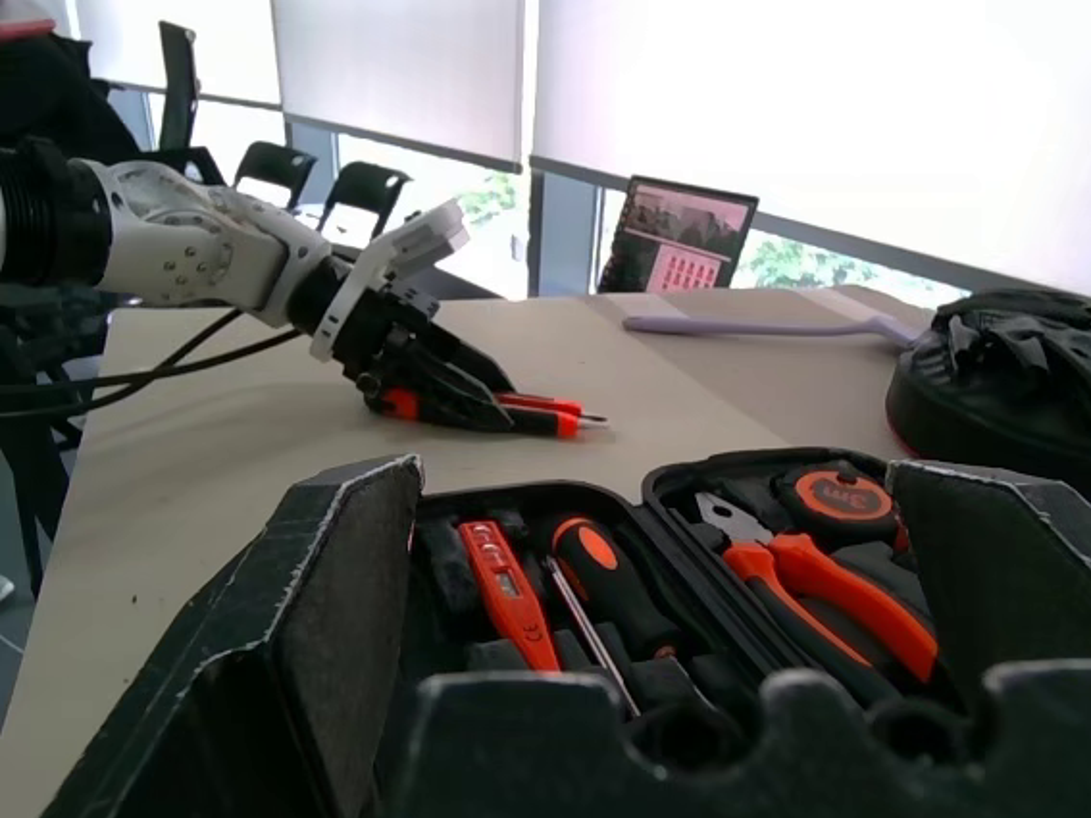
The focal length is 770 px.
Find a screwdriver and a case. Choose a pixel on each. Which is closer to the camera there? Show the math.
Screwdriver: at (597, 566), depth ≈ 29.3 cm
Case: at (304, 726), depth ≈ 6.1 cm
Comparison: 6.1 < 29.3
Answer: case
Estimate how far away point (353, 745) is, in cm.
7.0
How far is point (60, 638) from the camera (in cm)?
26.6
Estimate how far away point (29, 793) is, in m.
0.211
